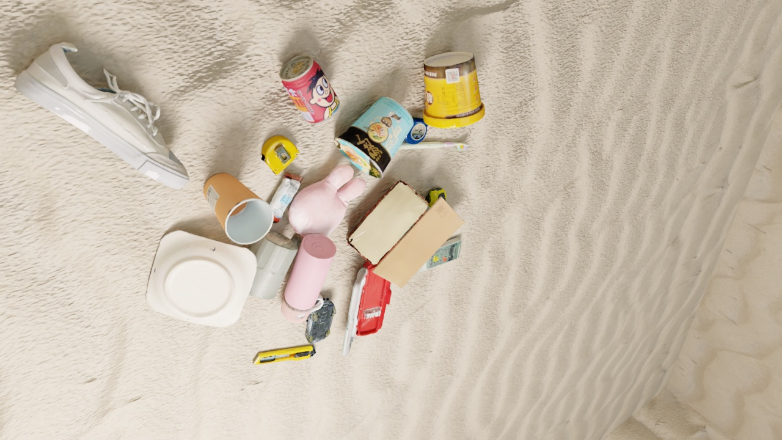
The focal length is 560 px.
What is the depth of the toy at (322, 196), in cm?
104.2
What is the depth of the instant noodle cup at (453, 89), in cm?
105.3
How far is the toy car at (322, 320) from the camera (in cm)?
120.1
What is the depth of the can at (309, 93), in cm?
90.2
